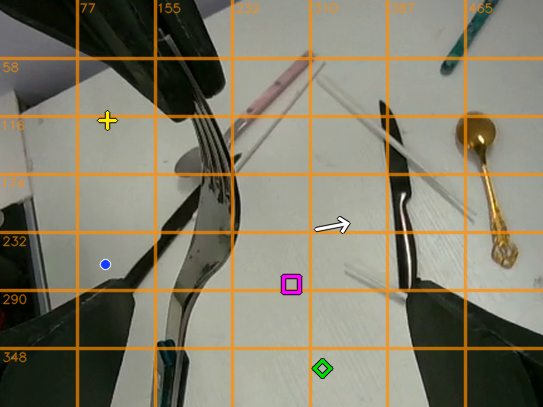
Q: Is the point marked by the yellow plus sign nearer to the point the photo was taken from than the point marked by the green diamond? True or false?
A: False.
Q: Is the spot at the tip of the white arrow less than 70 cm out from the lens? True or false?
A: True.
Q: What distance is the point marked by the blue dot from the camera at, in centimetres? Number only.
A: 52.5
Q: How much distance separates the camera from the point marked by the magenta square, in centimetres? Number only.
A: 46.5
